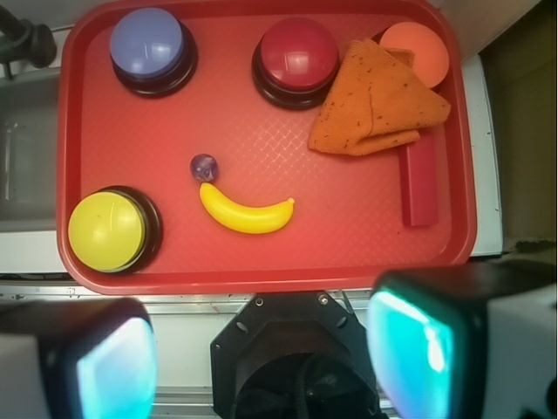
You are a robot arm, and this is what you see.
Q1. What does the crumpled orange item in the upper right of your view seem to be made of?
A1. It seems to be made of fabric.

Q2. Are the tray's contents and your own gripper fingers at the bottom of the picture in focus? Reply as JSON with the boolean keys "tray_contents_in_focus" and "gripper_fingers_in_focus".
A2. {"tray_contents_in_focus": true, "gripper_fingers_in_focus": false}

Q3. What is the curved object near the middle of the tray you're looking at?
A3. A yellow toy banana

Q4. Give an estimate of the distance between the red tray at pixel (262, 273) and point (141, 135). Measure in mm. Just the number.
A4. 180

